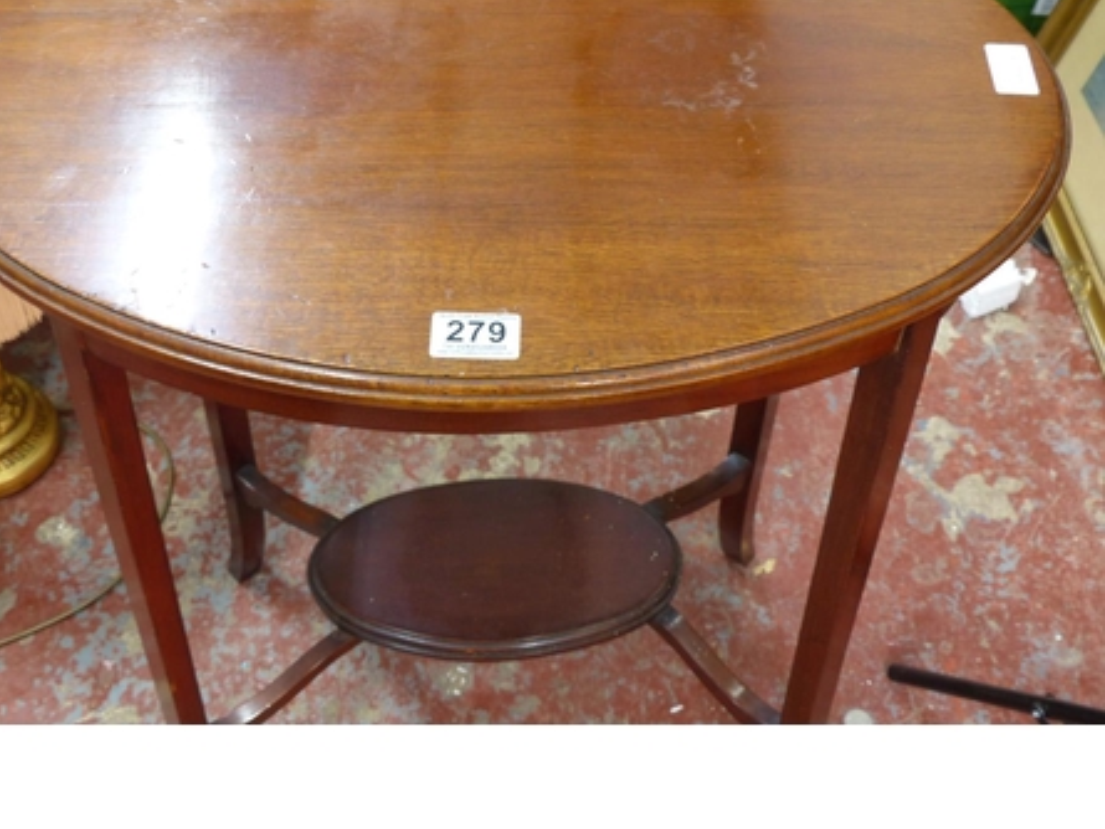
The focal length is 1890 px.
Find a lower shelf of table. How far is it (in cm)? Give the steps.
Location: (497, 584)
Opposite edges: (309, 584), (676, 584)
Span in pixels = 676 - 309 = 367 px
Physical span ~ 27.7 cm
Distance from the camera = focal length * physical span / span in pixels = 1890 * 27.7 / 367 = 142.7 cm
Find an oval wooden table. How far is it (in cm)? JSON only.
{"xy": [492, 219], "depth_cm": 117.5}
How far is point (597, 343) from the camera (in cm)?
112.3
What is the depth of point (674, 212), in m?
1.179
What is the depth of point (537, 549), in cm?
143.6
